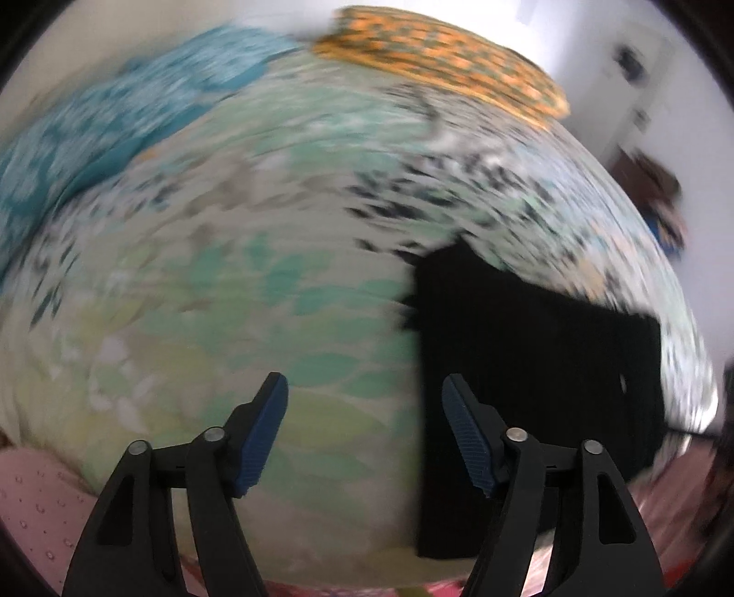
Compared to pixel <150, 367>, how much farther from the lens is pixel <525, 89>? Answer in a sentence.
I'd say 50.0 cm.

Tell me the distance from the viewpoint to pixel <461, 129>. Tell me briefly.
Around 53.8 cm.

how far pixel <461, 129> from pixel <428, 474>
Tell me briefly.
66.6 cm

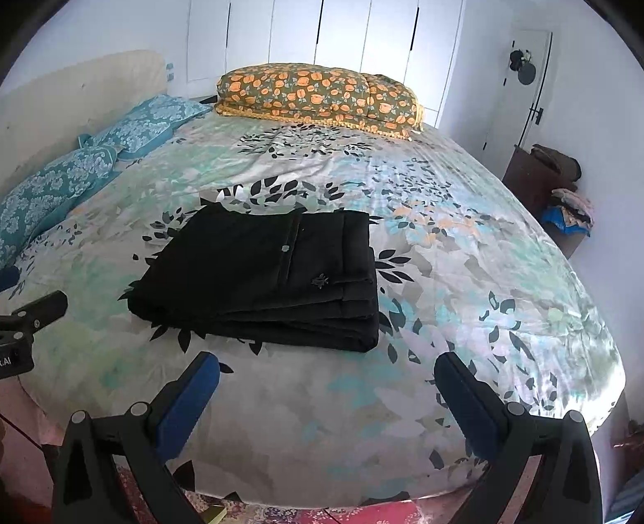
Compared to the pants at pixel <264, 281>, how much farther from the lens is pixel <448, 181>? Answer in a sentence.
I'd say 40.3 cm.

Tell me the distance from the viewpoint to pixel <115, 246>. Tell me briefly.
Around 37.8 cm.

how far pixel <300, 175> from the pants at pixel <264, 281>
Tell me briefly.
39.1 cm

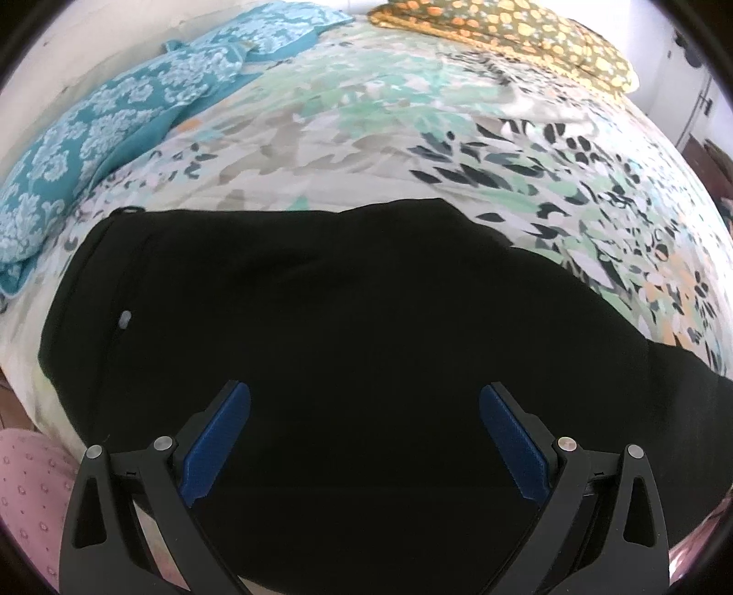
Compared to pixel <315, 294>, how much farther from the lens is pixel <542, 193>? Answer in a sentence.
I'd say 7.8 cm.

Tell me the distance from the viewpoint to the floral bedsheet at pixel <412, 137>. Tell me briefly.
Around 27.5 cm.

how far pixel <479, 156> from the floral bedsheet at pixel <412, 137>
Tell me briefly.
7.8 cm

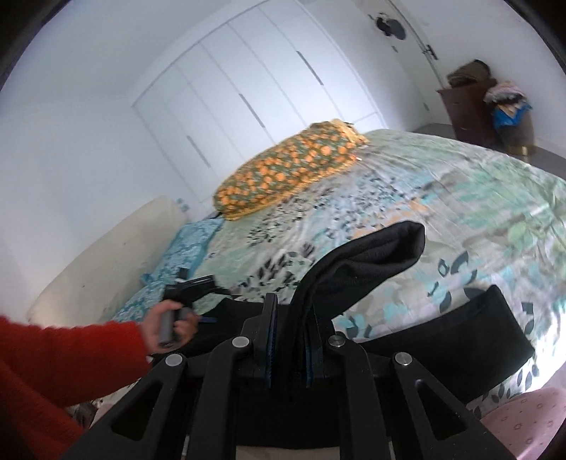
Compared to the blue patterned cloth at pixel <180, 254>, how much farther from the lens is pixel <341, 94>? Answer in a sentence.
I'd say 59.0 cm.

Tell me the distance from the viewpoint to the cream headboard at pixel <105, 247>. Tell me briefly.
Around 101.0 cm.

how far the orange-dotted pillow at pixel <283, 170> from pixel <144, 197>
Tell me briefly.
142.4 cm

